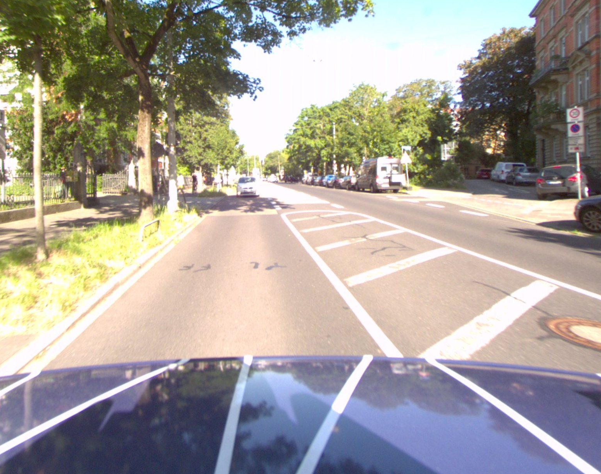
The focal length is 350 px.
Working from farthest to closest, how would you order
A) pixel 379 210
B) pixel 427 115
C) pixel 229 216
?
pixel 427 115 > pixel 379 210 > pixel 229 216

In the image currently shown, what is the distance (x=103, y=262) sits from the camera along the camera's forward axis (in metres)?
5.56

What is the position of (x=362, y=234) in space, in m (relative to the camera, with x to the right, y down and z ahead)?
(1.48, -0.12, 9.51)

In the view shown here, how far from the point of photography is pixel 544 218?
1275cm

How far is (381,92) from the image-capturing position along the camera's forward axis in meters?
52.7

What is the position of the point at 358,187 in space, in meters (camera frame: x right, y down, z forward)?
(4.78, -4.41, 31.46)

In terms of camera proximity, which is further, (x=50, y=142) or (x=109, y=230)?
(x=50, y=142)

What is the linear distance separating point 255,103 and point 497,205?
472 inches

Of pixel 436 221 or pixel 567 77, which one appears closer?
pixel 436 221

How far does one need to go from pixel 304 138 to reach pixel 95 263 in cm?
5149

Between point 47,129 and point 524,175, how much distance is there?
34.4 m

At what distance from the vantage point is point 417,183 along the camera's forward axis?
110 ft

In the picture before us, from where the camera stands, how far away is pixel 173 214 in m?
12.3

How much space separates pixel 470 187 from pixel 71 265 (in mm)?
26888

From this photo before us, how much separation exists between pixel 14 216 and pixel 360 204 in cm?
1420

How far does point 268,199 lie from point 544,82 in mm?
26153

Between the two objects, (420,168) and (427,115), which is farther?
(427,115)

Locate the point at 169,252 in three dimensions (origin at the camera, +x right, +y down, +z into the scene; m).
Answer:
(-2.94, 0.35, 7.62)

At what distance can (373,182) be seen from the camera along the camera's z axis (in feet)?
92.6

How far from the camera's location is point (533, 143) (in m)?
39.3

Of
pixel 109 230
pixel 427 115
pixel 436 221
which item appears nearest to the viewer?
pixel 109 230

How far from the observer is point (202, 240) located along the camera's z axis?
8.99 metres

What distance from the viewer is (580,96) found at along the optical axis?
27.1 m
